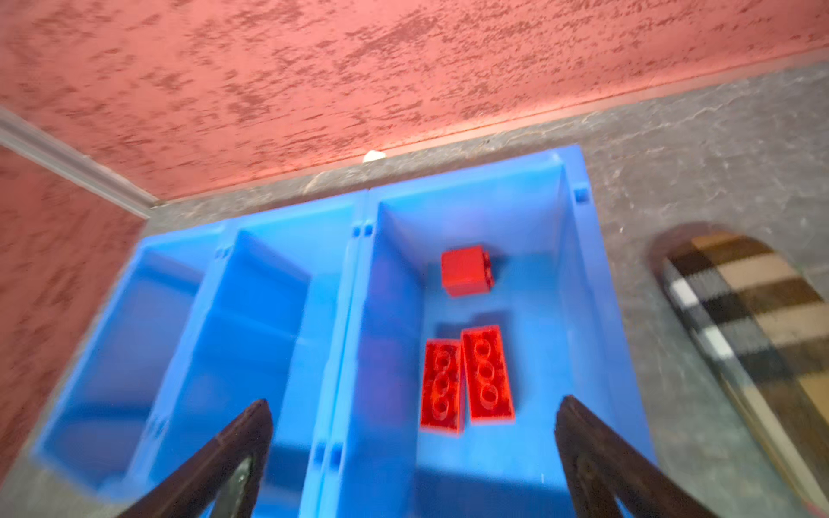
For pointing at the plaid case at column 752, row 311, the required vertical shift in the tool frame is down.
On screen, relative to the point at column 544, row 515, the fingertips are higher.
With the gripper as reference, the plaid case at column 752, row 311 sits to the right.
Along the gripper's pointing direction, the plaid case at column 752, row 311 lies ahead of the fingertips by 7.9cm.
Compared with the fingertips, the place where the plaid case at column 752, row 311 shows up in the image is higher.
